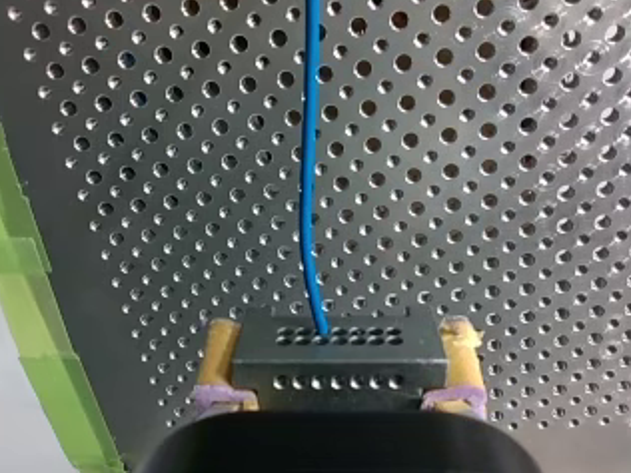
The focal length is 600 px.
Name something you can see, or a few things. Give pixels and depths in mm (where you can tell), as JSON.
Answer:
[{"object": "blue cable", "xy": [308, 148]}, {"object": "perforated worktop", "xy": [556, 198], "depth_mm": 324}, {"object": "black connector", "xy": [338, 362]}]

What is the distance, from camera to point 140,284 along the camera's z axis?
0.380 m

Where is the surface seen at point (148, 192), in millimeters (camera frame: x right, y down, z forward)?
(-96, -25, 350)

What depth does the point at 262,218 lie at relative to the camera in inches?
13.80

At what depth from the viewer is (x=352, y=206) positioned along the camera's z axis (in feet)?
1.118

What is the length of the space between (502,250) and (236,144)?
162mm

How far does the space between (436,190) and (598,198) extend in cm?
8.6

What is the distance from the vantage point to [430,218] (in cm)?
34.0

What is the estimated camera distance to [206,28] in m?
0.303

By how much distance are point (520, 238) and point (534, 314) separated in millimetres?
57

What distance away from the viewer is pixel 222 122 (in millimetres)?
329

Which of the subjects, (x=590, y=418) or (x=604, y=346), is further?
(x=590, y=418)

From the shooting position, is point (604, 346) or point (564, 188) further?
point (604, 346)

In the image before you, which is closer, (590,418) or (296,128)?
(296,128)

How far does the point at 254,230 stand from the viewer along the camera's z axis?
1.164ft

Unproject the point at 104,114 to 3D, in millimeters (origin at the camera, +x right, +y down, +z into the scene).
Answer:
(-113, -65, 330)

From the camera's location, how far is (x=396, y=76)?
1.000 ft

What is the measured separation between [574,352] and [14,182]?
35.3cm
